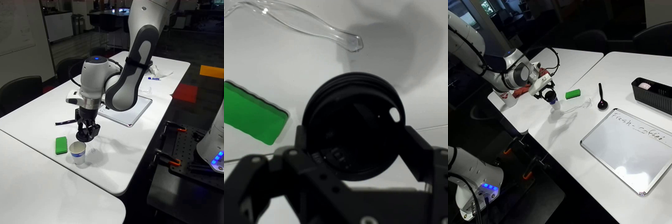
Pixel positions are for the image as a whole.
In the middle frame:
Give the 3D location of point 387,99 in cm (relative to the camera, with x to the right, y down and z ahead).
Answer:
(3.5, -0.8, 16.2)

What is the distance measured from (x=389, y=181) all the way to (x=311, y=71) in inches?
8.51

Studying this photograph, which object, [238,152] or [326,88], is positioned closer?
[326,88]

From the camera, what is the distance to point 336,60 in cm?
28.9

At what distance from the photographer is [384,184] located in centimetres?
38.1

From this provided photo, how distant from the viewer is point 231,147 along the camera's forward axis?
36.2cm

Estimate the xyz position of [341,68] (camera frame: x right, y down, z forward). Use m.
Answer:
(0.006, -0.055, 0.295)

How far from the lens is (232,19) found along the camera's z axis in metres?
0.270

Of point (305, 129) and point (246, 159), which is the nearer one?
point (246, 159)

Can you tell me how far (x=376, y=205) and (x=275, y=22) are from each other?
248mm

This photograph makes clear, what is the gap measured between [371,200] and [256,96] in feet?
0.869

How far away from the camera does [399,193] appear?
0.321ft

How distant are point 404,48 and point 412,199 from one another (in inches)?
8.77

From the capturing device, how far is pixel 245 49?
0.940 ft

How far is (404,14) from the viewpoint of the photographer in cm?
26.5

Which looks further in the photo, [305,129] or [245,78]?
[245,78]

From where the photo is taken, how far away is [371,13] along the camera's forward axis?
10.42 inches
